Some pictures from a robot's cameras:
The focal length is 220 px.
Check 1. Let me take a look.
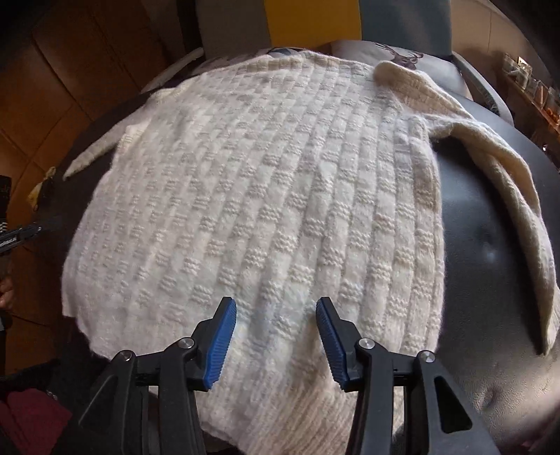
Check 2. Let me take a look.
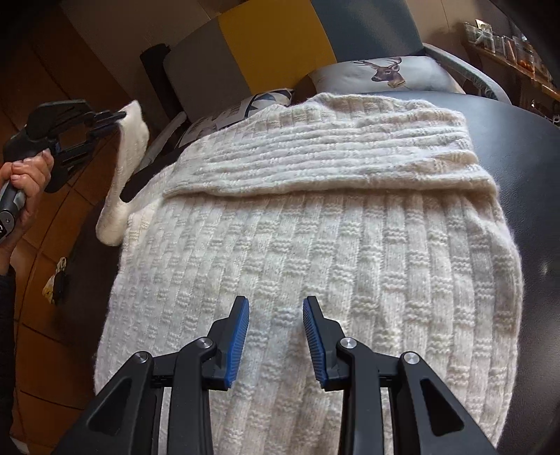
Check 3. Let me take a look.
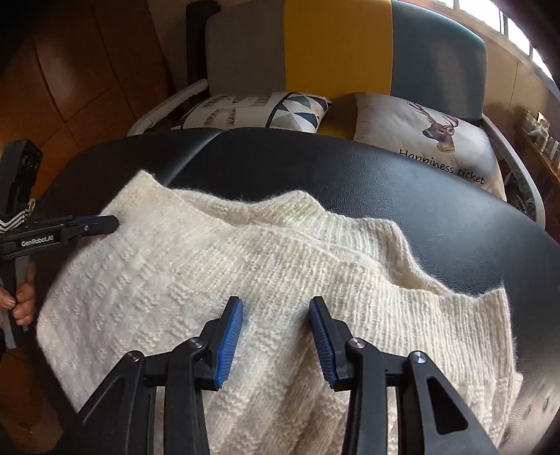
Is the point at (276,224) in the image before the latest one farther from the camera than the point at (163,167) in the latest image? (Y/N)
N
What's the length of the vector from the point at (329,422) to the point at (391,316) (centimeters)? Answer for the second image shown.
7.1 centimetres
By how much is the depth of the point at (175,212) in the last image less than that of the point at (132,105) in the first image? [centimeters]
31.0 centimetres
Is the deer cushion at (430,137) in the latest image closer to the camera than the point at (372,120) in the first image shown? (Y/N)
N
